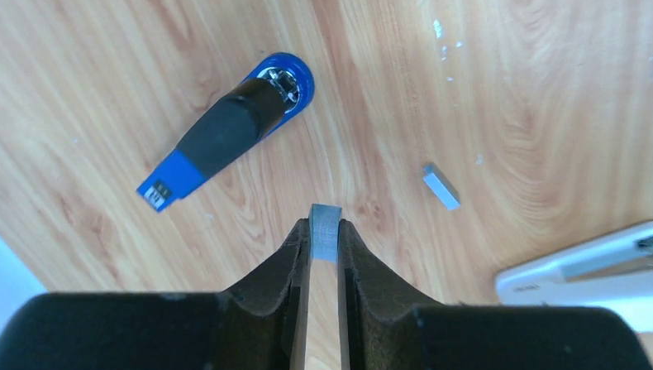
What's the camera's distance to the spot at (x=627, y=195) in cm? About 20.2 cm.
Compute the depth of the spot at (x=371, y=118) in camera coordinates. Use cm. About 21.8 cm.
What's farther from the viewpoint: the spot at (x=389, y=146) or the spot at (x=564, y=106)? The spot at (x=389, y=146).
From where this photo was taken, how far away is the spot at (x=474, y=252) in cm? About 24.9 cm.
Say how far the spot at (x=627, y=195) is from the spot at (x=389, y=146). Use cm. About 13.8 cm.
Let me check the distance from the spot at (x=196, y=74) to the spot at (x=474, y=252). Use cm. About 22.3 cm.
Any idea how far the spot at (x=564, y=106) is from the spot at (x=592, y=233) in cm? About 8.8 cm.
